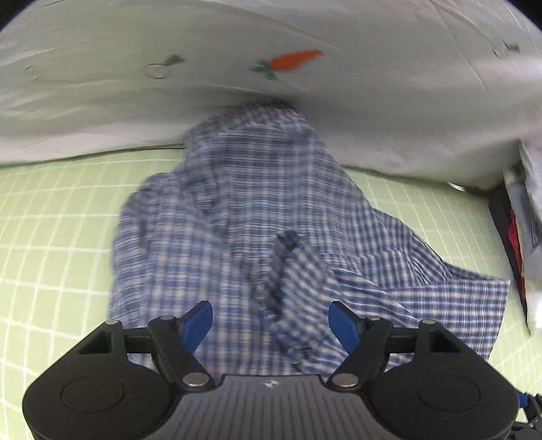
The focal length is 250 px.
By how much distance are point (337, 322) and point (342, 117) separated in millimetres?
262

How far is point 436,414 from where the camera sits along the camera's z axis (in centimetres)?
3.8

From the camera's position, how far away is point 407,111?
0.255 m

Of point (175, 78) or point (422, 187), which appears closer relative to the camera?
point (175, 78)

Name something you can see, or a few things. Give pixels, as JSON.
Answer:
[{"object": "green grid mat", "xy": [50, 210]}]

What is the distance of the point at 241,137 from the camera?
241 mm

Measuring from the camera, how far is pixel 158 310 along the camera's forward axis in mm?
149

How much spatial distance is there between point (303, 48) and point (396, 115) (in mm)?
153

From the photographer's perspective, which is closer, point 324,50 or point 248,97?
point 324,50

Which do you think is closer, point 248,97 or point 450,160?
point 248,97

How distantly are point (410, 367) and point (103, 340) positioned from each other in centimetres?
10.6

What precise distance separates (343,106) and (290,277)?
22.1cm

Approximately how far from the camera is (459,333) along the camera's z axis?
191 mm

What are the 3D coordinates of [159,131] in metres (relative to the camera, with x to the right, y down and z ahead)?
(-0.146, -0.146, 0.286)

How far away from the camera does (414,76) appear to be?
0.666 feet

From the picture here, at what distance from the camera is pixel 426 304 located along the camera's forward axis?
0.657ft

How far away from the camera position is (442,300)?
0.651 ft

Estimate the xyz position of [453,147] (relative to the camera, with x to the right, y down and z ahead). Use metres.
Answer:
(0.284, -0.146, 0.291)
